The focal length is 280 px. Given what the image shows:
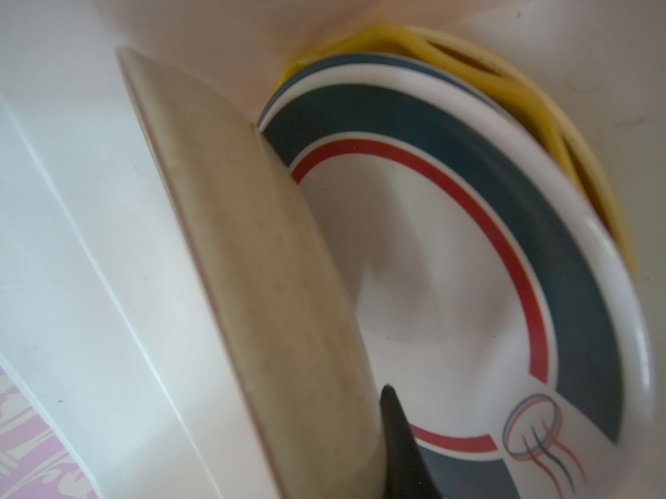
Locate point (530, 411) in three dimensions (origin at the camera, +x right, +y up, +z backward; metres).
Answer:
(0.067, -0.052, -0.090)

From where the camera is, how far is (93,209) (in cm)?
15.7

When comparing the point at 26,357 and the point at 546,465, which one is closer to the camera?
the point at 546,465

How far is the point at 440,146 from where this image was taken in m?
0.077

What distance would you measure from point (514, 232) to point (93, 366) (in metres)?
0.219

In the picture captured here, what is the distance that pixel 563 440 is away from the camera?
80 mm

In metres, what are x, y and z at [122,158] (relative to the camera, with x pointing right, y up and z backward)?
(-0.106, 0.043, -0.153)

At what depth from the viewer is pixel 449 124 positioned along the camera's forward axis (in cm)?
7.0

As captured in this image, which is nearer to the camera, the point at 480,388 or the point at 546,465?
the point at 546,465

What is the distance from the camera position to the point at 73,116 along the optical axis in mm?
133

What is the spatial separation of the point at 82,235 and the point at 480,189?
0.620ft

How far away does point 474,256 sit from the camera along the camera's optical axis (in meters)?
0.089

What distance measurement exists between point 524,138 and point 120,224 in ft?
0.625

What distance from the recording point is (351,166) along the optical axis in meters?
0.106

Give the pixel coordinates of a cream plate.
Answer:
(260, 281)

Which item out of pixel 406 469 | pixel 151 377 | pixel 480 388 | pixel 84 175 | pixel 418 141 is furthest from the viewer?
pixel 151 377

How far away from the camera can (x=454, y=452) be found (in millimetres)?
126

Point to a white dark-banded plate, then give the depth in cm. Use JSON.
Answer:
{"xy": [454, 281], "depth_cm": 9.9}

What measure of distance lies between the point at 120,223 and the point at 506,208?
18.7cm
